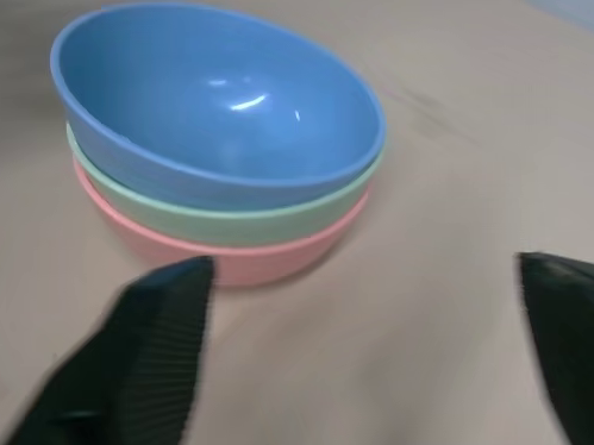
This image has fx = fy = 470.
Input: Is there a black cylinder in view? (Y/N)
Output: N.
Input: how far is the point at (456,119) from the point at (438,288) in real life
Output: ~18.3 cm.
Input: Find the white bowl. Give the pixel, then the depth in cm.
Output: No white bowl in this image.
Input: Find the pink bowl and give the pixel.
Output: (236,255)
